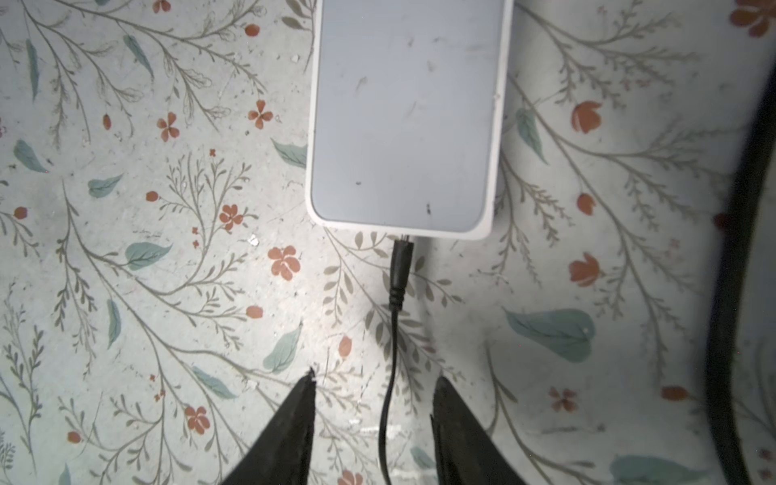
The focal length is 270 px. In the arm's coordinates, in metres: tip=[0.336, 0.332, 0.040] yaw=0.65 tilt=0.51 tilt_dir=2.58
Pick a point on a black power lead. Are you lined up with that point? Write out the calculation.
Black power lead: pixel (402, 246)
Going straight down, the gripper lands at: (384, 354)
Error right in the image ~ 0.011 m
Error up in the image ~ 0.047 m
Image right, in the arm's axes = (cos(yaw), sin(yaw)) = (cos(0.65), sin(0.65)) = (0.796, 0.605)
Image up, in the arm's axes = (-sin(yaw), cos(yaw)) = (-0.605, 0.796)
Move = error right * image right + error up * image up = 0.011 * (0.796, 0.605) + 0.047 * (-0.605, 0.796) = (-0.020, 0.044) m
Goal = tip + move = (0.336, 0.332) + (-0.020, 0.044) = (0.316, 0.376) m
Distance to move = sqrt((-0.020)**2 + 0.044**2) = 0.048 m
Lined up (within 0.02 m)? 0.048 >= 0.02, so no
